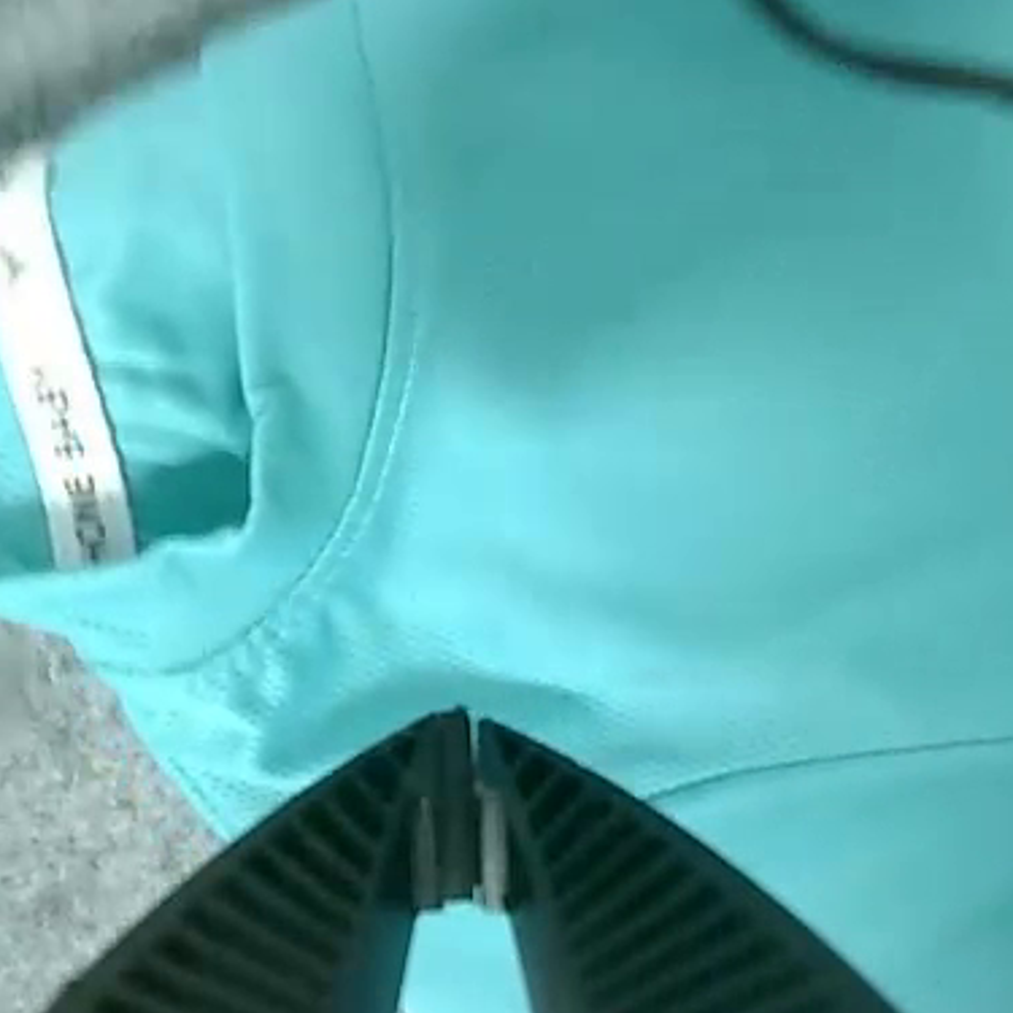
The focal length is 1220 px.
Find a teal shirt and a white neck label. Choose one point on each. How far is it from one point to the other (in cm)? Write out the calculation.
Teal shirt: at (819, 374), depth ≈ 15.7 cm
White neck label: at (49, 363), depth ≈ 15.5 cm
Difference in the image plane ≈ 9.8 cm
Depth difference = 15.7 - 15.5 = 0.2 cm
Total distance = √(difference in the image plane² + depth difference²) = √(9.8² + 0.2²) = 9.8 cm
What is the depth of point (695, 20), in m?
0.15
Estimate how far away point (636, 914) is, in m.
0.10
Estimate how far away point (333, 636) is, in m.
0.16
